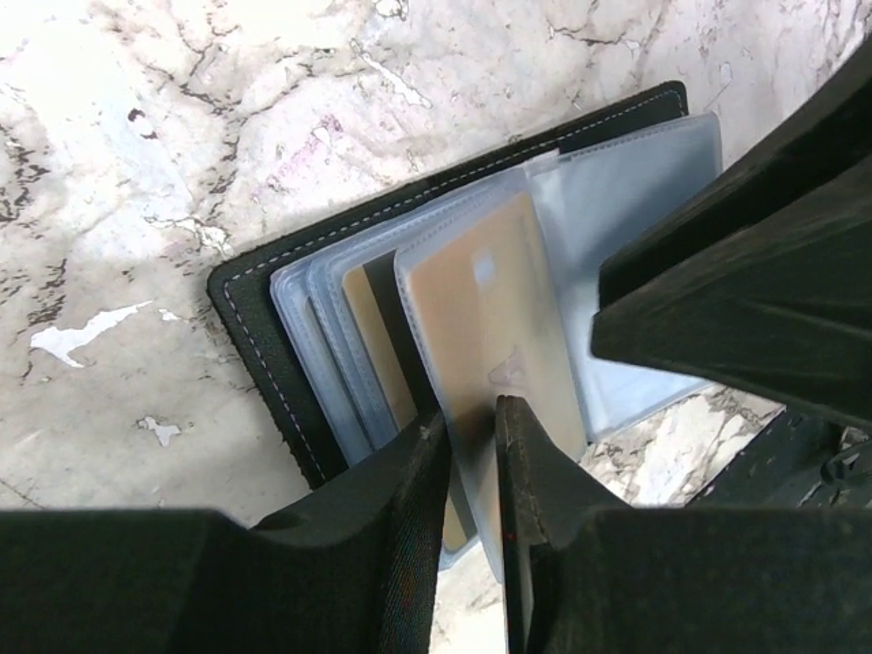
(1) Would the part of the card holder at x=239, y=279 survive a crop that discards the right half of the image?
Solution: yes
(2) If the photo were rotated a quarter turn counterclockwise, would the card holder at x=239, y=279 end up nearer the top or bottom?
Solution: bottom
